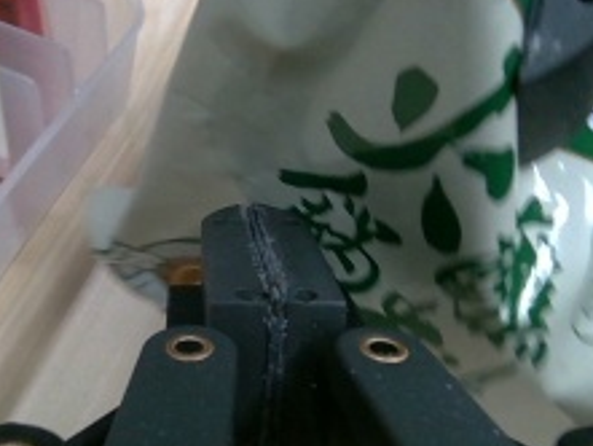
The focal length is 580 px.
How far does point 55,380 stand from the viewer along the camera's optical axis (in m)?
0.185

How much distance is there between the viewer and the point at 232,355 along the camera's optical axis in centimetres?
6.9

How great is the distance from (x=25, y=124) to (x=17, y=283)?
0.060 meters

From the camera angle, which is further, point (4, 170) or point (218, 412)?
point (4, 170)

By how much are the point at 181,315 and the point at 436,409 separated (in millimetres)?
40

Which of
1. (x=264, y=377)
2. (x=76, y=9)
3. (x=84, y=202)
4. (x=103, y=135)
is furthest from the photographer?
(x=103, y=135)

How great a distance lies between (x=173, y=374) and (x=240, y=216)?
2.02 inches

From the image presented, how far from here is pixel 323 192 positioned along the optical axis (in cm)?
10.3

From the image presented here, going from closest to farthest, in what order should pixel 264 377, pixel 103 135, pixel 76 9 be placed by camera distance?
pixel 264 377, pixel 76 9, pixel 103 135

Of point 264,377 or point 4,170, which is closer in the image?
point 264,377

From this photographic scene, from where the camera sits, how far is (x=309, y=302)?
0.080m

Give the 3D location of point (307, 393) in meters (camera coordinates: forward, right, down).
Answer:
(0.082, 0.001, 0.024)

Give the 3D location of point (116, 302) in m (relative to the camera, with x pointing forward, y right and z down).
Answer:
(0.207, -0.066, 0.029)

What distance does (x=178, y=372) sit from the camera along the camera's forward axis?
66mm

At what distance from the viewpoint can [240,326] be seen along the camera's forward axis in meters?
0.079

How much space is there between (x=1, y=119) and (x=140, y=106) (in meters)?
0.102

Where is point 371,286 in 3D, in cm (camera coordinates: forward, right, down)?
(10.6, 1.3, 1.1)

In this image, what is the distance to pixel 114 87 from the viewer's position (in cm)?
23.4

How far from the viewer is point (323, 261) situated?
3.62 inches

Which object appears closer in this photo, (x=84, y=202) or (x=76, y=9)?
(x=76, y=9)

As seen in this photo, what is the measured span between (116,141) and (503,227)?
190 mm

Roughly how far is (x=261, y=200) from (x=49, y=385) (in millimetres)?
114

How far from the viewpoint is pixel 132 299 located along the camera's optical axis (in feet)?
0.687
